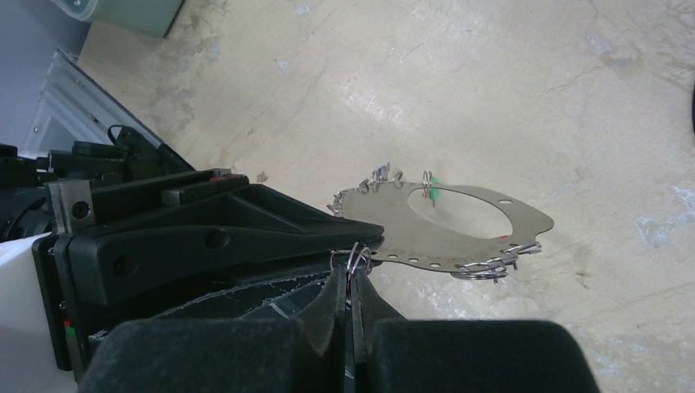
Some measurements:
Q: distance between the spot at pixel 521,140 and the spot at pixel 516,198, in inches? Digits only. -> 2.2
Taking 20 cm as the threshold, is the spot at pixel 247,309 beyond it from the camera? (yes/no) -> No
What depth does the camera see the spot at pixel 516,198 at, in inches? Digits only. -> 13.7
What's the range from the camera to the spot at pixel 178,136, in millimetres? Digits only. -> 494
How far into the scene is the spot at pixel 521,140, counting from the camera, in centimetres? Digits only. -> 34.4
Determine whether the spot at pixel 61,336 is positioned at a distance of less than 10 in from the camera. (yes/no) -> Yes
